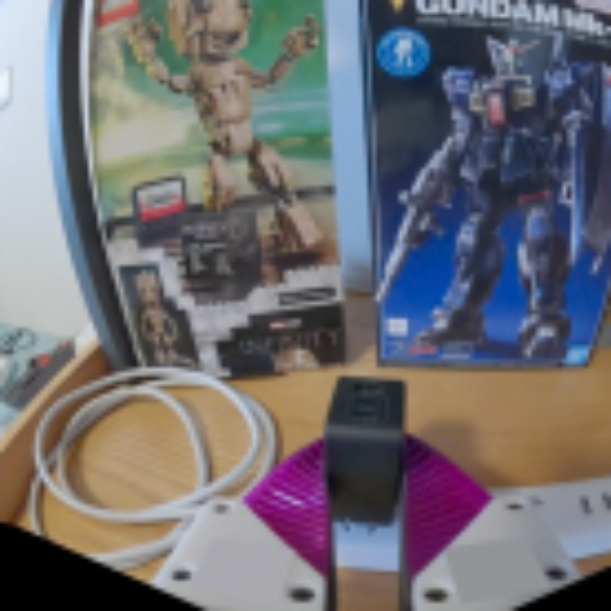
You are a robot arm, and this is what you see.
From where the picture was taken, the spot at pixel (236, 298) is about 303 mm away.
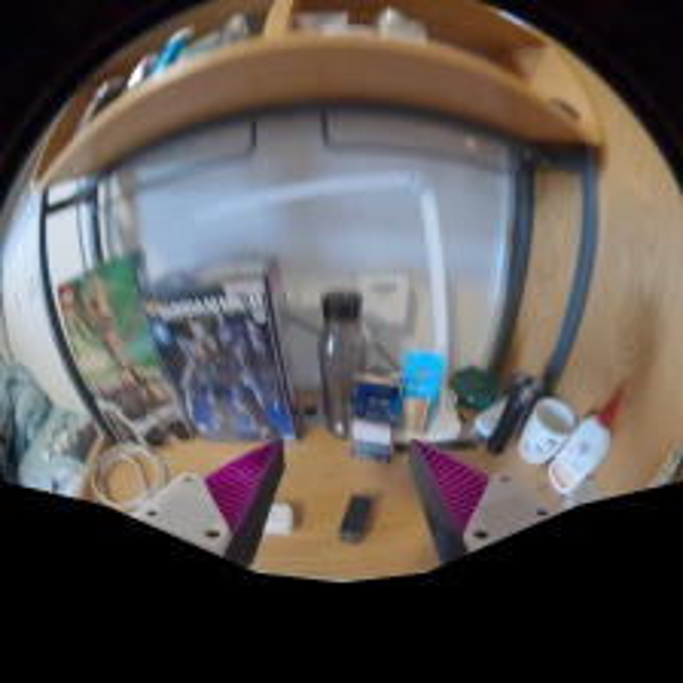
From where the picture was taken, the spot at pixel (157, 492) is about 316 mm away.
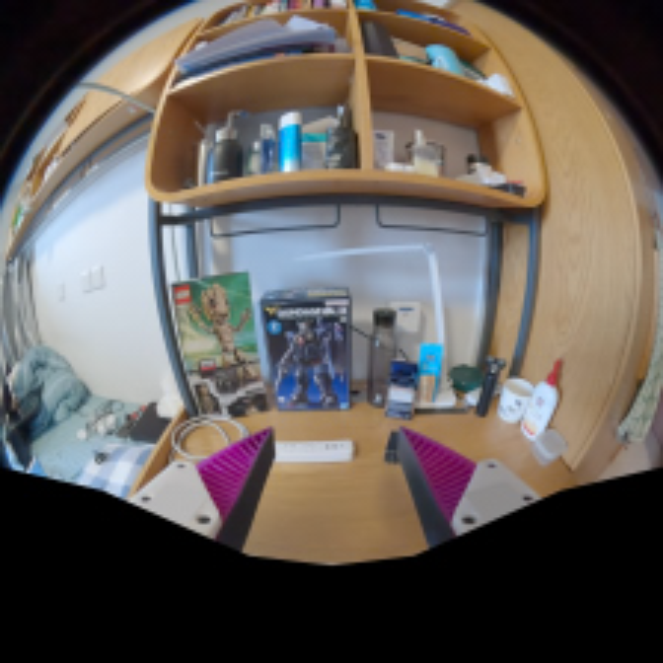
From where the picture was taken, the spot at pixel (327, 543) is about 308 mm away.
